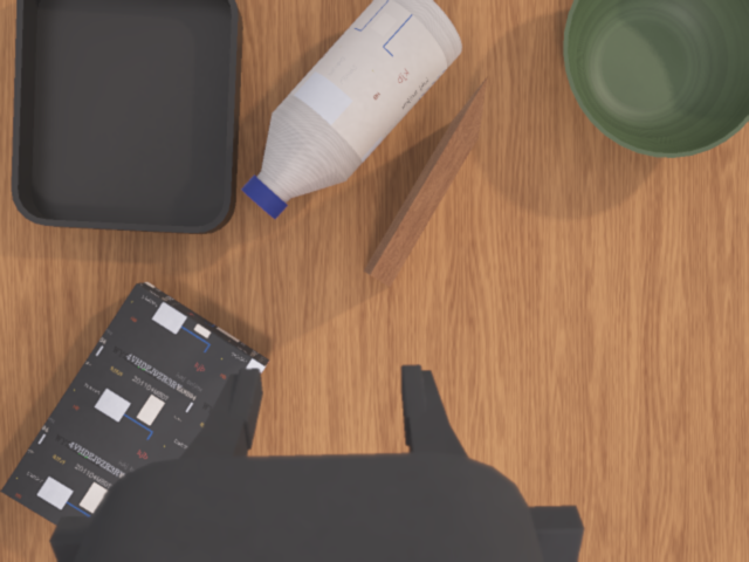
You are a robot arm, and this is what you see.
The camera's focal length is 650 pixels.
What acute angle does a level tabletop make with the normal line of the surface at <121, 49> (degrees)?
90

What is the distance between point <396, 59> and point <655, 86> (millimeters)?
205

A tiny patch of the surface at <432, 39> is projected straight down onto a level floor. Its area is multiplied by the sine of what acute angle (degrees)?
60

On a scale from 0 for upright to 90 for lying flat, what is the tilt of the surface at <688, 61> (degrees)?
85

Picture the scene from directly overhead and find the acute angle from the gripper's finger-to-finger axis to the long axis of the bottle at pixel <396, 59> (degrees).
47

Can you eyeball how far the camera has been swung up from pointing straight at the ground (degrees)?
3

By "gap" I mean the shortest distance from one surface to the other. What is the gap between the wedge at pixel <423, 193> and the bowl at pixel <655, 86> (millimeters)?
63

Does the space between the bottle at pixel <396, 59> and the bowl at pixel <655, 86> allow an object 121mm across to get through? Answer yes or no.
No

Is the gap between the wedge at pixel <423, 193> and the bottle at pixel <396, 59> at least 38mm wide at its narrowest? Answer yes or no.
No

